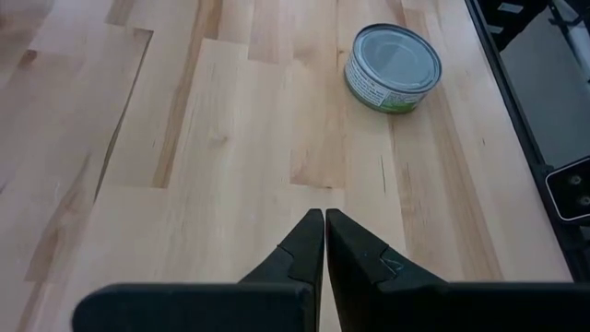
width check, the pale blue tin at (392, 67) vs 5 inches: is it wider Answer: Nope
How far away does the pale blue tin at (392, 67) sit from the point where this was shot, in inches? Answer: 10.4
